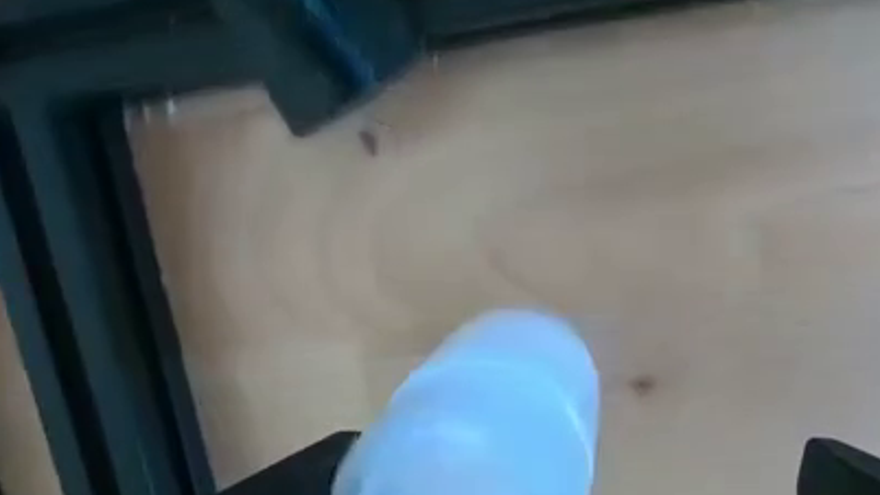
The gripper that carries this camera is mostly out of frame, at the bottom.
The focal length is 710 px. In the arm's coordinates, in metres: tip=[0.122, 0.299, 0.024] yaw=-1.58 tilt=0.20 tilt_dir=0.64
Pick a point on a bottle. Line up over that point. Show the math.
Bottle: at (462, 482)
Spot straight below the gripper: (586, 473)
Error right in the picture ≈ -0.013 m
Error up in the picture ≈ 0.009 m
Picture right, in the arm's axes = (cos(yaw), sin(yaw)) = (cos(-1.58), sin(-1.58)) = (-0.009, -1.000)
Picture up, in the arm's axes = (-sin(yaw), cos(yaw)) = (1.000, -0.009)
Move = error right × picture right + error up × picture up = -0.013 × (-0.009, -1.000) + 0.009 × (1.000, -0.009) = (0.009, 0.013) m
Goal = tip + move = (0.122, 0.299) + (0.009, 0.013) = (0.131, 0.312) m
Length of the move = √(0.009² + 0.013²) = 0.016 m
Lined up before the move (within 0.02 m)? 0.016 < 0.02, so yes
